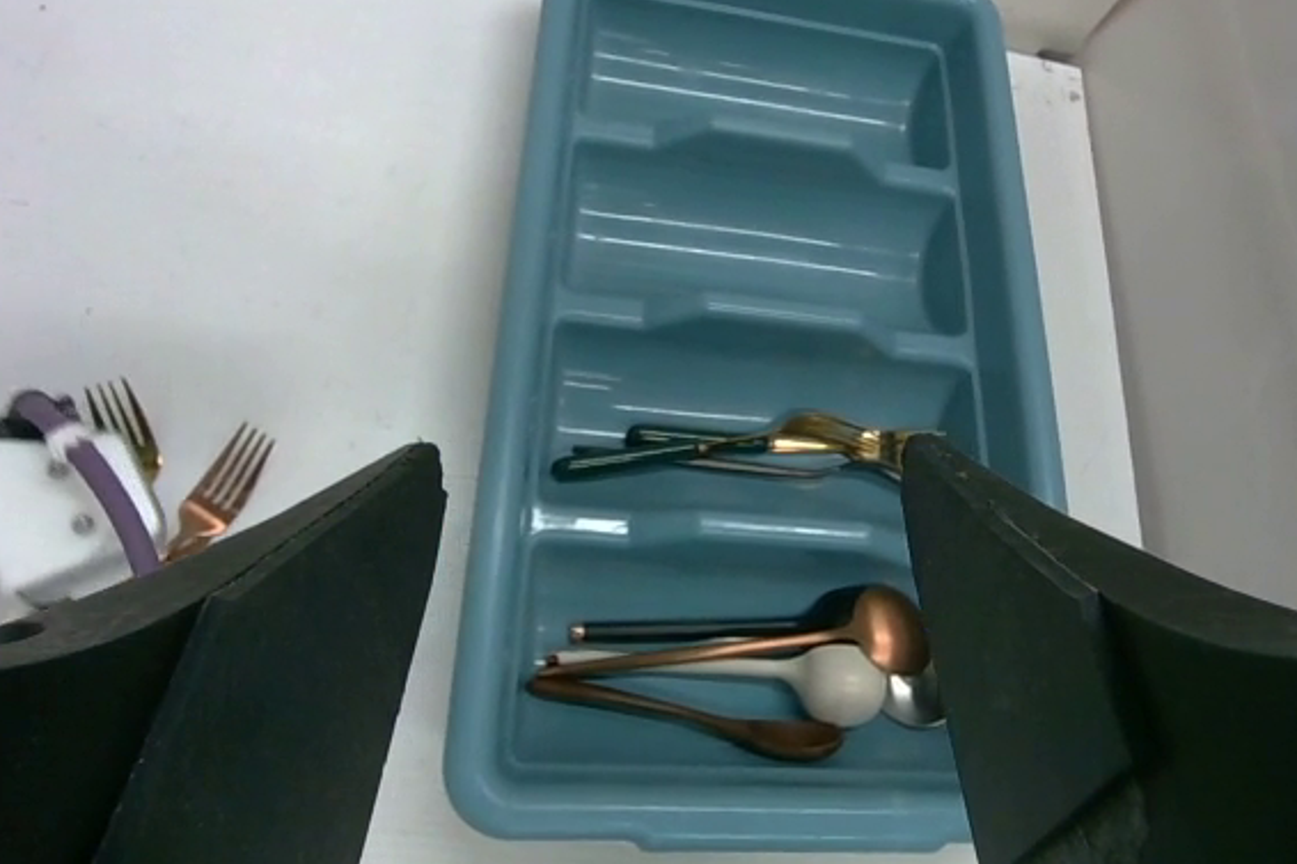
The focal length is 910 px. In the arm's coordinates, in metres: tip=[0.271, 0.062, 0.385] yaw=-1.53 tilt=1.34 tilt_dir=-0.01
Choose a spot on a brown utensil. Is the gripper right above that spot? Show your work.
Brown utensil: at (794, 741)
Going straight down, the gripper lands at: (558, 681)
Gap right in the image ≈ 0.116 m
Gap up in the image ≈ -0.030 m
Image right, in the arm's axes = (cos(yaw), sin(yaw)) = (cos(-1.53), sin(-1.53)) = (0.041, -0.999)
Image up, in the arm's axes = (-sin(yaw), cos(yaw)) = (0.999, 0.041)
Move = gap right * image right + gap up * image up = 0.116 * (0.041, -0.999) + (-0.030) * (0.999, 0.041) = (-0.025, -0.117) m
New position = tip + move = (0.271, 0.062) + (-0.025, -0.117) = (0.246, -0.055) m
Distance to move = sqrt((-0.025)^2 + (-0.117)^2) = 0.120 m
Lined up (within 0.02 m)? 0.120 >= 0.02, so no
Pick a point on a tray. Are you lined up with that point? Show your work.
Tray: at (773, 221)
Going straight down, the gripper lands at: (558, 681)
Gap right in the image ≈ 0.119 m
Gap up in the image ≈ 0.275 m
Image right, in the arm's axes = (cos(yaw), sin(yaw)) = (cos(-1.53), sin(-1.53)) = (0.041, -0.999)
Image up, in the arm's axes = (-sin(yaw), cos(yaw)) = (0.999, 0.041)
Move = gap right * image right + gap up * image up = 0.119 * (0.041, -0.999) + 0.275 * (0.999, 0.041) = (0.280, -0.108) m
New position = tip + move = (0.271, 0.062) + (0.280, -0.108) = (0.551, -0.046) m
Distance to move = sqrt(0.280^2 + (-0.108)^2) = 0.300 m
Lined up (within 0.02 m)? 0.300 >= 0.02, so no
